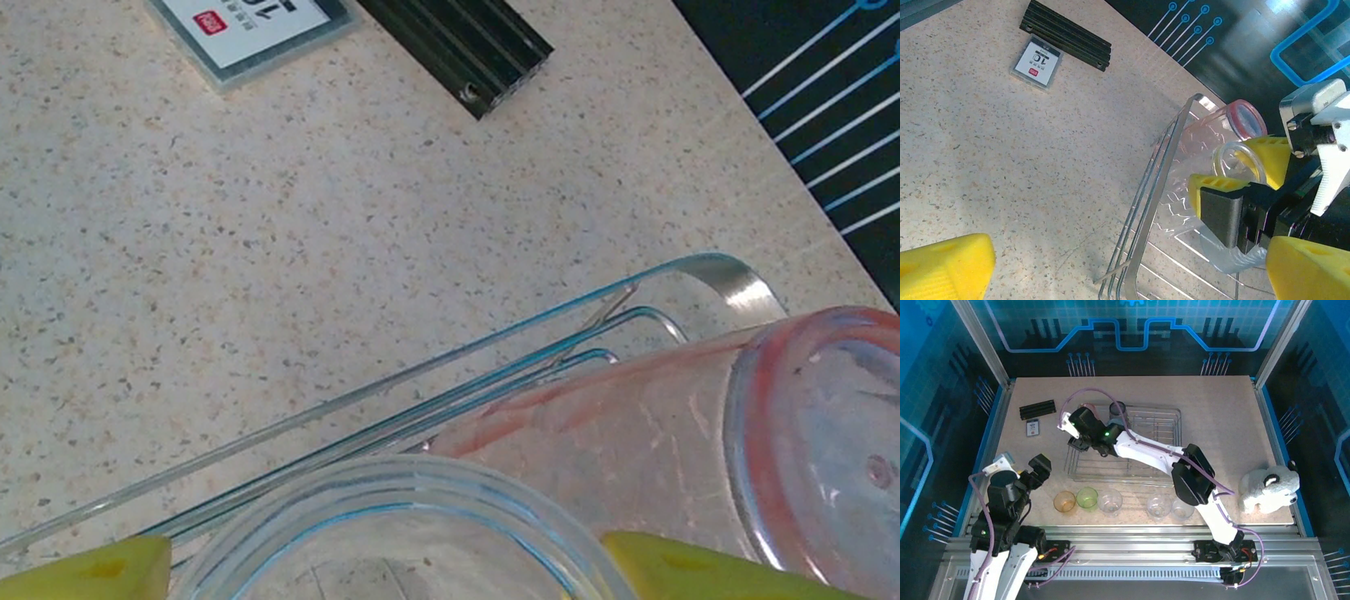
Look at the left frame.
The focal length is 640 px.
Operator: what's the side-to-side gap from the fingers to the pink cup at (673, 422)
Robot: 2.2 inches to the right
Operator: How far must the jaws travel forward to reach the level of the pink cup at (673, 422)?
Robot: 1.4 inches
